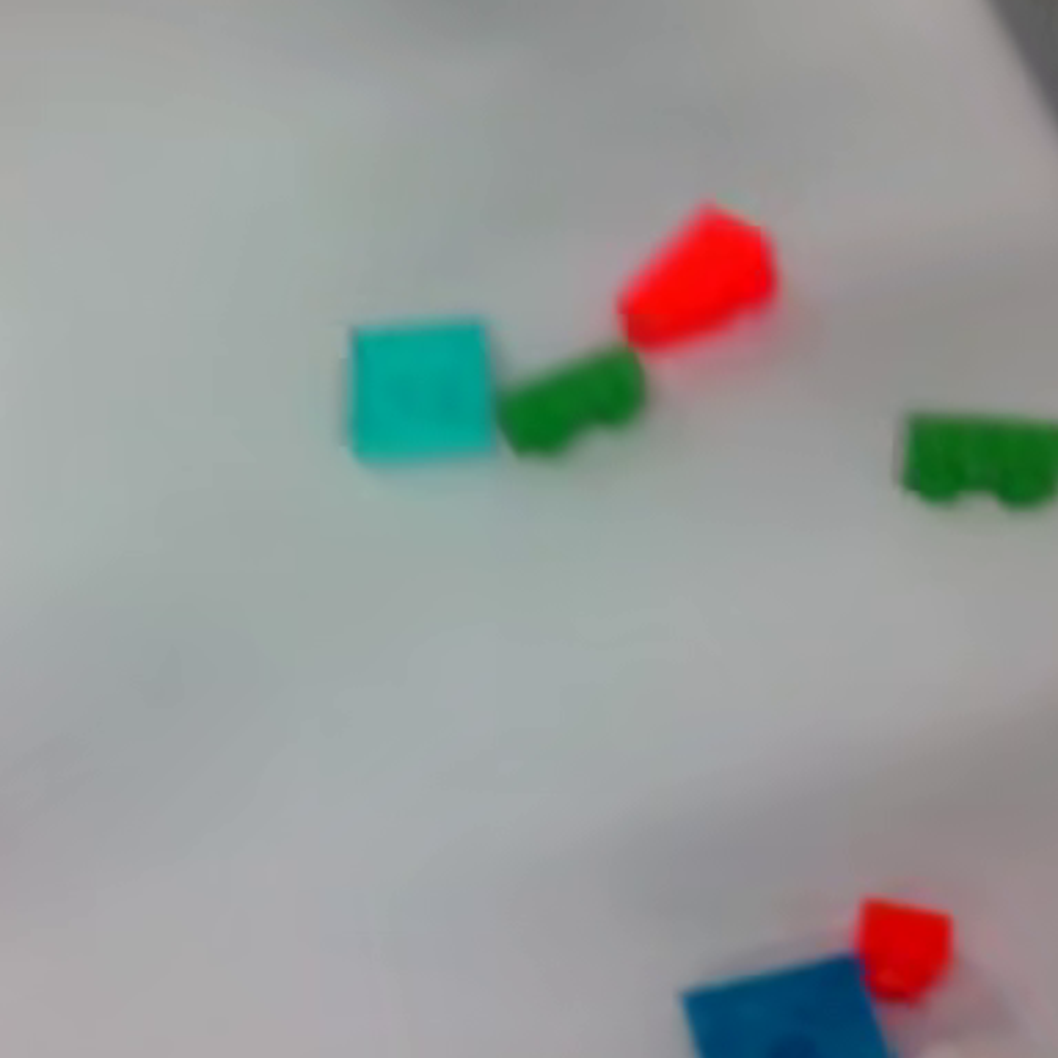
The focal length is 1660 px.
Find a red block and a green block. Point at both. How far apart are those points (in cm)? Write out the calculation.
Red block: at (714, 276), depth ~ 37.0 cm
Green block: at (590, 392), depth ~ 36.3 cm
Gap in the image plane ~ 3.9 cm
Depth gap = 37.0 - 36.3 = 0.7 cm
Total distance = sqrt(gap in the image plane**2 + depth gap**2) = sqrt(3.9**2 + 0.7**2) = 4.0 cm
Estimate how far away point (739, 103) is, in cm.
40.8
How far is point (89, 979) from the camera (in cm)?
32.8
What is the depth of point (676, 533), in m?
0.35
